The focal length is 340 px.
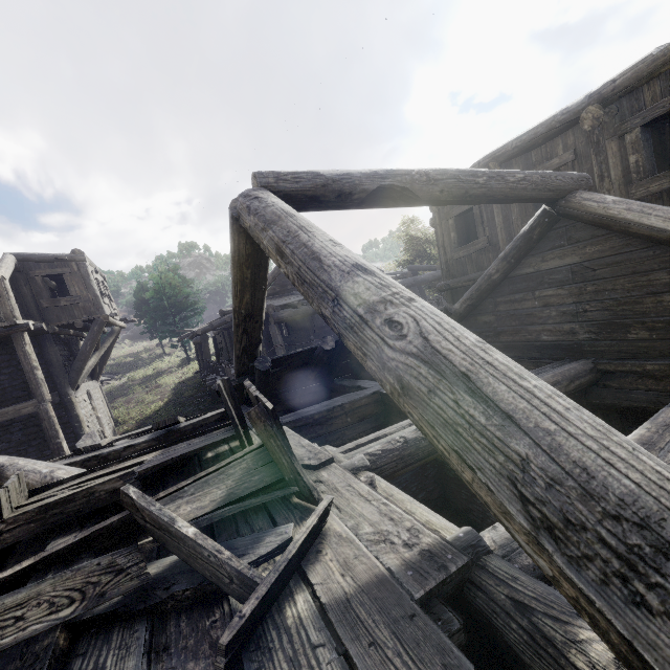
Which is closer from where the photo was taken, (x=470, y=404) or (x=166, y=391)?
(x=470, y=404)

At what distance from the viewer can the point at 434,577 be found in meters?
1.69

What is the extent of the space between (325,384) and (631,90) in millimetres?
8154

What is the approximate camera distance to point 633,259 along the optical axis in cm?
448

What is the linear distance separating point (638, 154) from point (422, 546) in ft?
26.2

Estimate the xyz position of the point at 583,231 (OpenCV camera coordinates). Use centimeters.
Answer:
(369, -153, 497)

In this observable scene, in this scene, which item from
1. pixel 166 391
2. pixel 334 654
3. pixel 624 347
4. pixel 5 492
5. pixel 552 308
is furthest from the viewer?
pixel 166 391

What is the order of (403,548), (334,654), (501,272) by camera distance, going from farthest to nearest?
(501,272)
(403,548)
(334,654)

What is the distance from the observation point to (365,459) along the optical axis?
3.27 meters

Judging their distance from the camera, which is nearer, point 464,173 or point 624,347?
point 464,173

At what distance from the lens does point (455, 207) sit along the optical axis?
9.88 metres

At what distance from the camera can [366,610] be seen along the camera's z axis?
1592 mm

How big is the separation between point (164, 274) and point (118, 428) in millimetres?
16715

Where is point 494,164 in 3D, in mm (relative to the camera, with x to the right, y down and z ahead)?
(4062, -4328, 8523)

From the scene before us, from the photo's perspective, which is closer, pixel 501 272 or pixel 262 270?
pixel 262 270

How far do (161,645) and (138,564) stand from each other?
0.41 metres

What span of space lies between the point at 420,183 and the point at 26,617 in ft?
15.7

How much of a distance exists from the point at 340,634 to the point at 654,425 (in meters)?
2.91

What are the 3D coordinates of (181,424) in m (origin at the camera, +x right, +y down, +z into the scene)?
(-3.27, 1.91, 7.15)

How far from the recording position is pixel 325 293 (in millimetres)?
1868

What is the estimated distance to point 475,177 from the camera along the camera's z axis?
441 cm

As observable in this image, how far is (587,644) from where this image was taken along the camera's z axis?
1315 mm

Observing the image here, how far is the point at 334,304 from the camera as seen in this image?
178 centimetres
